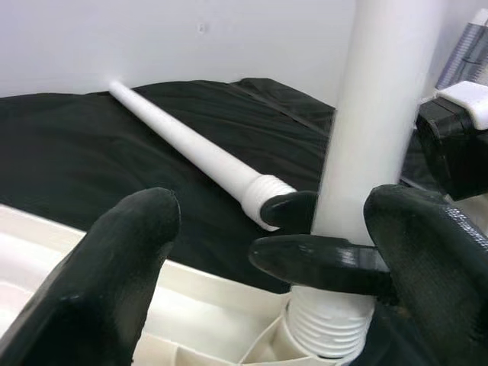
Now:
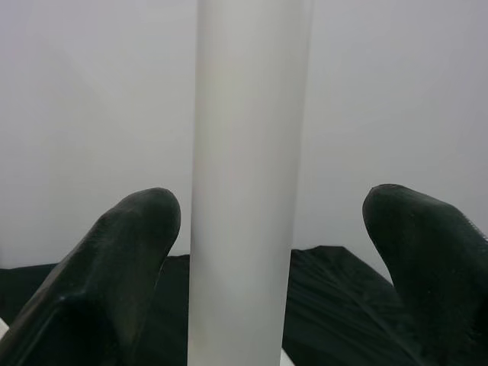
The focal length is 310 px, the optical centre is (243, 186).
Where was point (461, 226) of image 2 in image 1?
on the gripper
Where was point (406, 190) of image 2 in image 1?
on the gripper
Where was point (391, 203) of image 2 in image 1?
on the gripper
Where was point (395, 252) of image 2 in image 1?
on the gripper
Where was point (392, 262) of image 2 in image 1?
on the gripper
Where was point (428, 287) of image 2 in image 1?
on the gripper
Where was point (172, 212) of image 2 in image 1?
on the gripper
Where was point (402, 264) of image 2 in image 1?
on the gripper
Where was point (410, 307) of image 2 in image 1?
on the gripper
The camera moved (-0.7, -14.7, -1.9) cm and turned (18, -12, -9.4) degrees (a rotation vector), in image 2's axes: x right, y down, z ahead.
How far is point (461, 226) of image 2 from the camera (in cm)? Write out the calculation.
Same point in image 1: it moves with the camera, so can't triangulate
Estimated depth ≈ 6.7 cm
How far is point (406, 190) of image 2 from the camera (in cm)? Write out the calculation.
Same point in image 1: it moves with the camera, so can't triangulate
Estimated depth ≈ 9.0 cm
